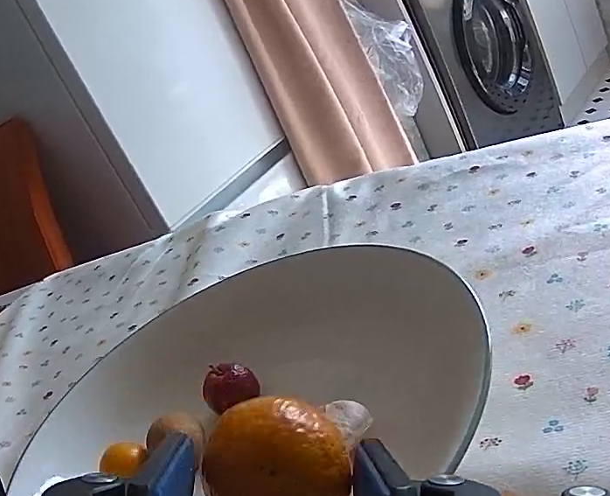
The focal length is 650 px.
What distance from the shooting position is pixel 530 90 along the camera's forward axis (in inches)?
72.72

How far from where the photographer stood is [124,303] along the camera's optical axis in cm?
46.4

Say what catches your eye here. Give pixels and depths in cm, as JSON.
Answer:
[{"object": "plate", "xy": [460, 320], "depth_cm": 22.2}]

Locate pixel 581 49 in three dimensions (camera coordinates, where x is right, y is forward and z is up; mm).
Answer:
(1011, 2158, 733)

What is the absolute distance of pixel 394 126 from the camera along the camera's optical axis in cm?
132.1

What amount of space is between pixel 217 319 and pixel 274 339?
0.034 meters

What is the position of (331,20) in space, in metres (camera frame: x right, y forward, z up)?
(0.055, 1.213, 0.441)

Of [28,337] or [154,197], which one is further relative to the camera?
[154,197]

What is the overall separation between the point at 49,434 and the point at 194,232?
27.9 centimetres

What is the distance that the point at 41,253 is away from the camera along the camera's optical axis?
3.439 feet

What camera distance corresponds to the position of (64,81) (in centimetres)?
97.5

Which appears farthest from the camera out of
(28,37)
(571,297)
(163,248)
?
(28,37)

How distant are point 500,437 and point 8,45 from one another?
107.2cm

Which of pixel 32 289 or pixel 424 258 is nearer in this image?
pixel 424 258

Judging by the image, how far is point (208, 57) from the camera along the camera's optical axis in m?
1.118

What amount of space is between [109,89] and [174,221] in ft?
0.793

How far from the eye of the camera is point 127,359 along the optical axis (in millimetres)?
307

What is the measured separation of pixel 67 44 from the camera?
0.930m
